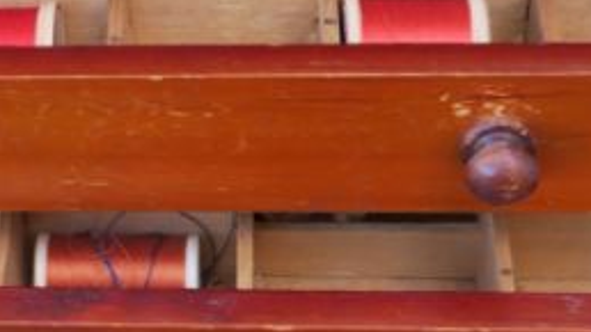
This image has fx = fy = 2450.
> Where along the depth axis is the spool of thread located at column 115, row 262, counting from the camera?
65 cm
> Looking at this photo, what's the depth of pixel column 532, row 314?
57 cm
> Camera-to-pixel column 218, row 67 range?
56 cm
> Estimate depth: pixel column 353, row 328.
57 cm
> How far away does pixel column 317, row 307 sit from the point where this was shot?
58 cm
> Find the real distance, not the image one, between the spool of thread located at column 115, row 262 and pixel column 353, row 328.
9 cm
